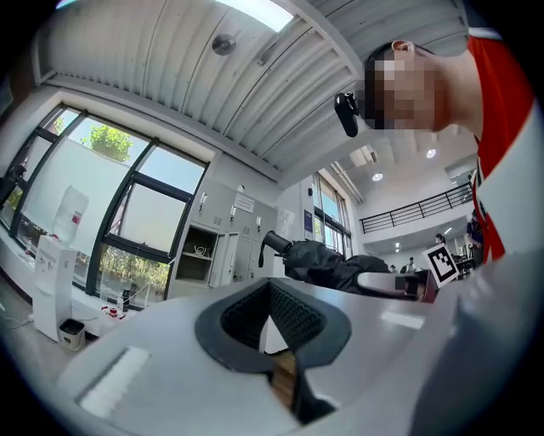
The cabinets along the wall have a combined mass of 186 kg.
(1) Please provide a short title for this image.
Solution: Fisheye View of a Bright Workspace
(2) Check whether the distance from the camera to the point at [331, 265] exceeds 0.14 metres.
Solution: Yes.
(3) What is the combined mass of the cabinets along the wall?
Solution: The combined mass of the cabinets is 186 kg.
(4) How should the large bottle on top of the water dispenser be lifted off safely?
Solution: It should be gripped firmly with both hands and kept upright while being lifted, as it may be heavy and could spill.
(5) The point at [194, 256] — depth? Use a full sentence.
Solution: The z-distance from the camera to the point at [194, 256] is 0.90 metres.
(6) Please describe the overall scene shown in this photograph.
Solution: The photograph is a wide-angle, tilted view of a bright indoor room with a ribbed white ceiling, large dark-framed windows and pale cabinets. A light-coloured work surface fills the foreground, with black equipment beyond it and a water dispenser to the left. A person in a red and white top leans in at the upper right, and a railed upper level is visible in the background.
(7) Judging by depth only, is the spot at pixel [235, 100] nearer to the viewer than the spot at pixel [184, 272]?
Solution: No.
